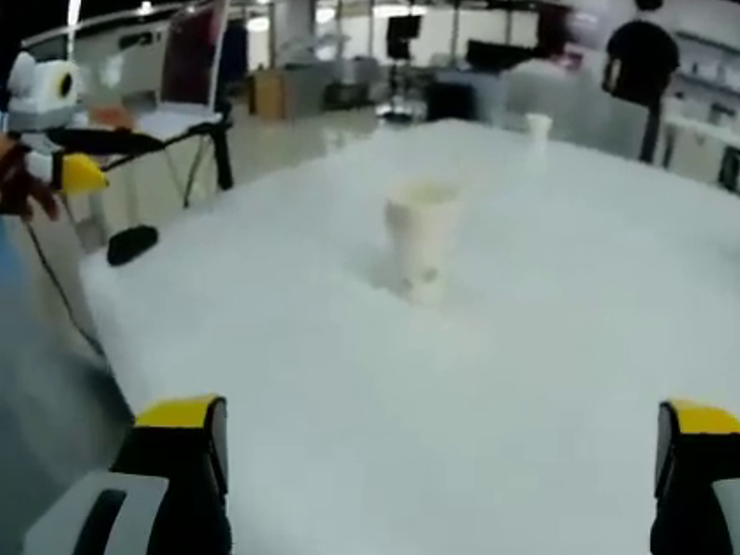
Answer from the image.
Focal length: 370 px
Answer this for the image: the surface at column 565, row 78 closer to the camera than the surface at column 524, row 164? (yes/no) no
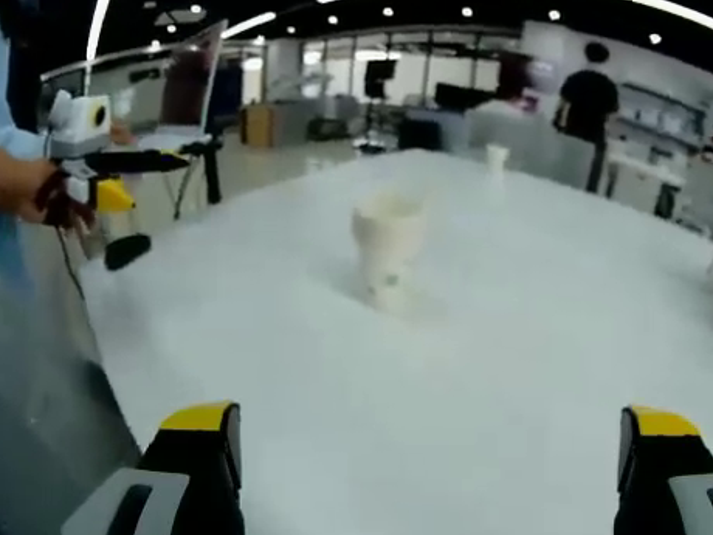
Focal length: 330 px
Answer this for the image: the surface at column 287, row 286 closer to the camera than the surface at column 650, row 103? (yes/no) yes
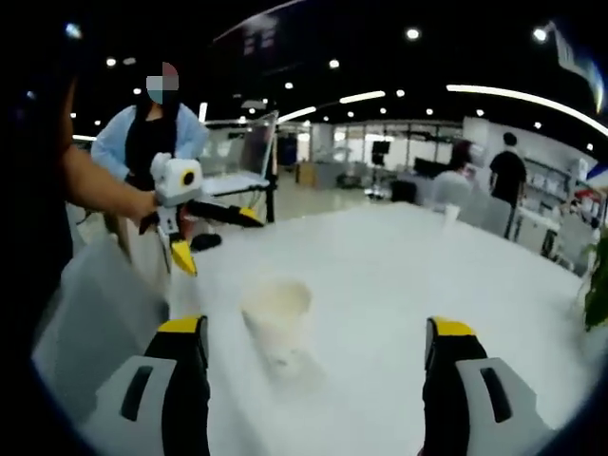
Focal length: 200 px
Answer this for the image: the surface at column 219, row 281 closer to the camera than the surface at column 435, row 348? (yes/no) no
